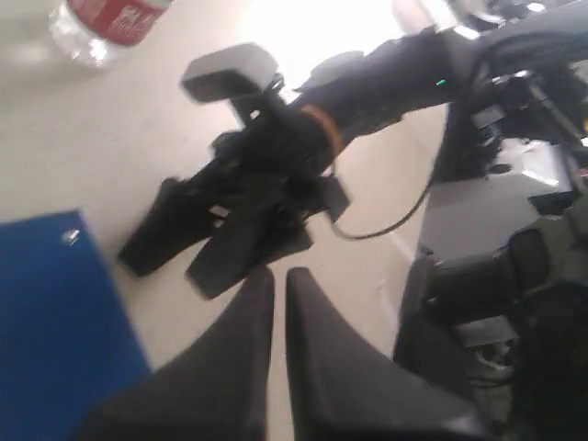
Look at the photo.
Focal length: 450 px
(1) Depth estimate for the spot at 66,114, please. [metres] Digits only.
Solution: 0.340
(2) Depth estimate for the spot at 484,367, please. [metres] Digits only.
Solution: 0.573
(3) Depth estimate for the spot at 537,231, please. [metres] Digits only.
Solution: 0.501
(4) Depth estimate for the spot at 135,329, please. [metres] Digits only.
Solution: 0.302
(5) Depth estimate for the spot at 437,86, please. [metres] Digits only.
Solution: 0.279
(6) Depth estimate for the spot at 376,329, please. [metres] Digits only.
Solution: 0.490
